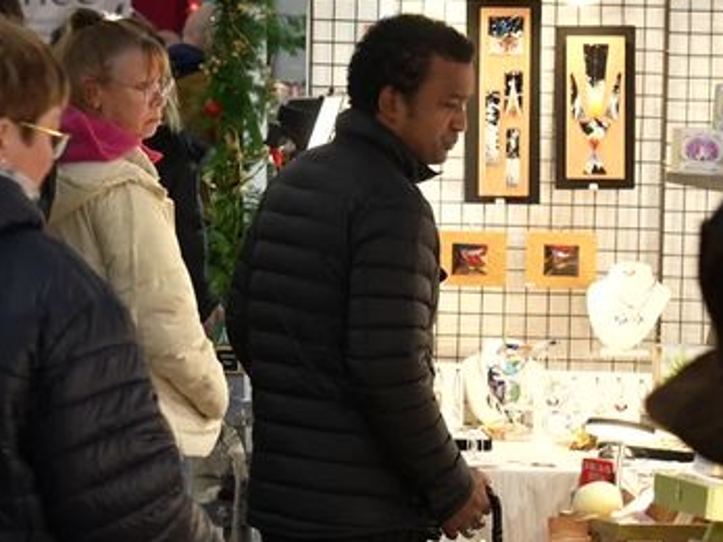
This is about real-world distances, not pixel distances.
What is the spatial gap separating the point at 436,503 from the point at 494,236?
1734 millimetres

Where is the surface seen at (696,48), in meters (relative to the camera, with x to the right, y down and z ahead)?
(0.89, -0.59, 6.06)

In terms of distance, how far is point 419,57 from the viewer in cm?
429

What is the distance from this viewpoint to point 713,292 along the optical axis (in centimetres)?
115

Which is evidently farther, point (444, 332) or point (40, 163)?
point (444, 332)

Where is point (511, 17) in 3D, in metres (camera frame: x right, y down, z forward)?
(0.39, -0.67, 5.99)

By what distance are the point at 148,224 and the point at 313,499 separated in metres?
0.71

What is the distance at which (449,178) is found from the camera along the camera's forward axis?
6.02 metres

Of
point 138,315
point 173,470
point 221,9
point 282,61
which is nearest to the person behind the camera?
point 173,470

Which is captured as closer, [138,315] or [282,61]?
[138,315]

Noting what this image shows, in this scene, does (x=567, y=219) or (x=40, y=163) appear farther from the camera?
(x=567, y=219)

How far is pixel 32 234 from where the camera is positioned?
269 cm

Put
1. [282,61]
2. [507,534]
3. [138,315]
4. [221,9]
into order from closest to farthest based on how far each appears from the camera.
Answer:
1. [138,315]
2. [507,534]
3. [221,9]
4. [282,61]

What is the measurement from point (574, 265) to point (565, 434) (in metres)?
0.50

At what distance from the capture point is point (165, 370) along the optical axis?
12.9ft

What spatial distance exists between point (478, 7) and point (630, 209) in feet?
2.21

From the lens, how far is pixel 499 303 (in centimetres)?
604

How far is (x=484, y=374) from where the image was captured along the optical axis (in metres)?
5.67

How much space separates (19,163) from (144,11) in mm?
15125

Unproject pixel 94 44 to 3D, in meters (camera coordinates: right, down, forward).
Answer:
(-0.48, -0.41, 4.08)

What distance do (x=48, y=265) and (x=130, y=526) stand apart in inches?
12.6

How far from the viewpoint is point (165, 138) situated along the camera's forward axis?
209 inches

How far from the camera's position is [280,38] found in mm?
6915
